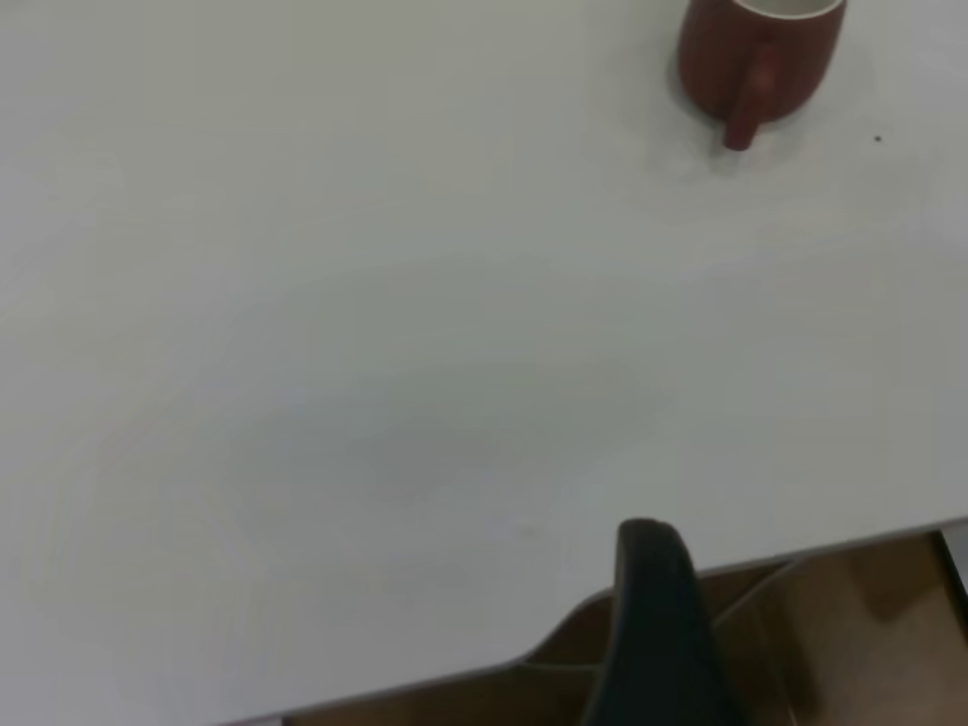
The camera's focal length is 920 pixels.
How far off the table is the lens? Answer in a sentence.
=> The camera is at 455 millimetres.
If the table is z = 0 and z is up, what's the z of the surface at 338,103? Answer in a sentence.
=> It's 0 millimetres up.
